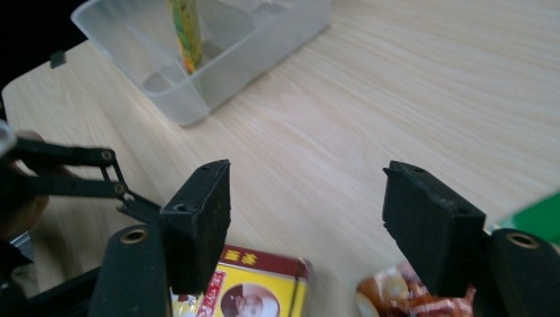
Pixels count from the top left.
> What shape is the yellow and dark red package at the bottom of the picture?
Roughly rectangular, like a box.
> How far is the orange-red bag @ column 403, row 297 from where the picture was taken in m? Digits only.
0.151
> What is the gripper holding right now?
Nothing, its jaws are open.
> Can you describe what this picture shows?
Two black gripper jaws are spread over a pale wooden table with a yellow and dark red package, a shiny reddish packet, part of a green object and a clear plastic bin with a yellow-green item in it.
